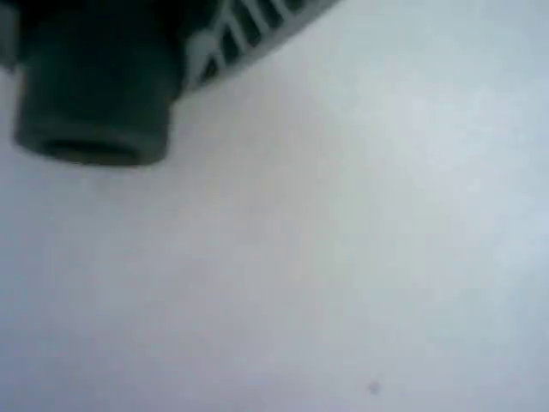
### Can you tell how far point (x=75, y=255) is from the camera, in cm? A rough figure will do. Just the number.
14

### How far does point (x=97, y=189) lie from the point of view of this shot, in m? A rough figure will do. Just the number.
0.14

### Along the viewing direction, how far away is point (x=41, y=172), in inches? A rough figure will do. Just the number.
5

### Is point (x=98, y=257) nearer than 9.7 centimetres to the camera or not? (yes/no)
No.

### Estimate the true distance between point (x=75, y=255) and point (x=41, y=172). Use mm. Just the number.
32

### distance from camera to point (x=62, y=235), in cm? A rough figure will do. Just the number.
14

